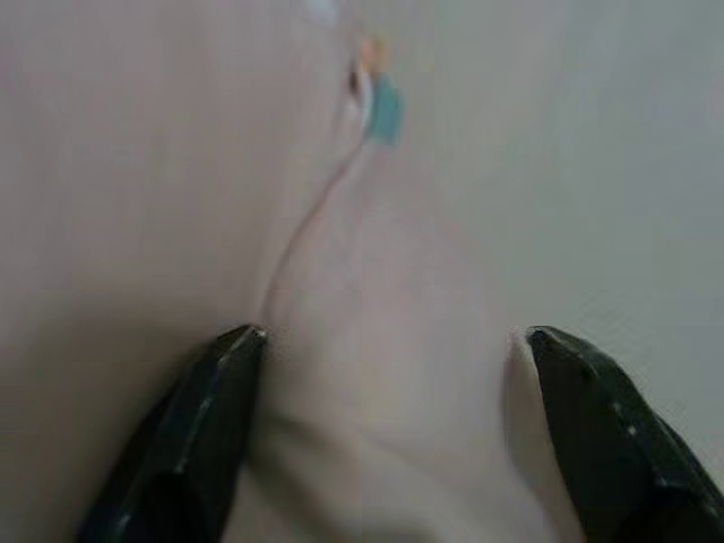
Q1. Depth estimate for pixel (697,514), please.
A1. 6.6cm

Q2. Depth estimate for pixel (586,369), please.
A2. 8.4cm

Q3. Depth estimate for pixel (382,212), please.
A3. 11.0cm

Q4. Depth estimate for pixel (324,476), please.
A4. 9.2cm

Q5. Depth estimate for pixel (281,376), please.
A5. 9.8cm

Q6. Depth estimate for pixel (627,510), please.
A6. 7.6cm

